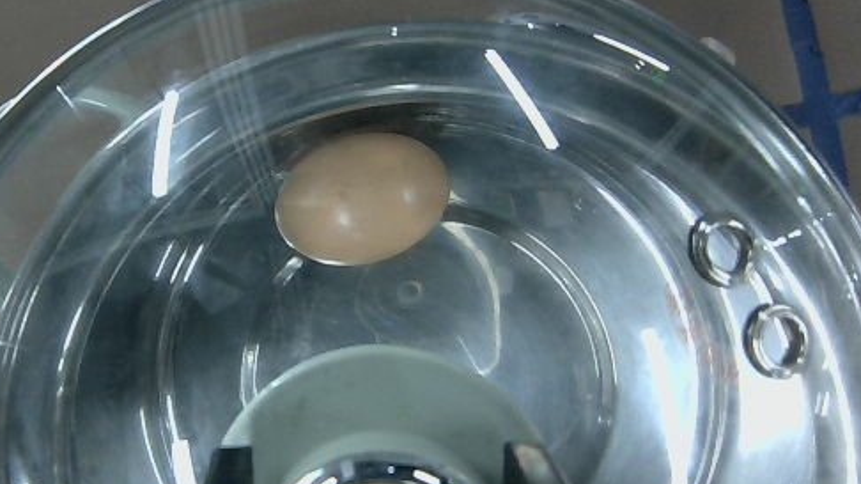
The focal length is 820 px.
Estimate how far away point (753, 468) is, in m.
0.23
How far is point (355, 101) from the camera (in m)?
0.24
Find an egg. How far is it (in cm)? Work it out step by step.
Position in the image: (360, 197)
Opposite edges: (277, 198), (450, 198)
Apparent size = 450 - 277 = 173 px
True size ≈ 5.7 cm
Depth = focal length · true size / apparent size = 820 · 5.7 / 173 = 27.0 cm
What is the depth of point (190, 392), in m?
0.28
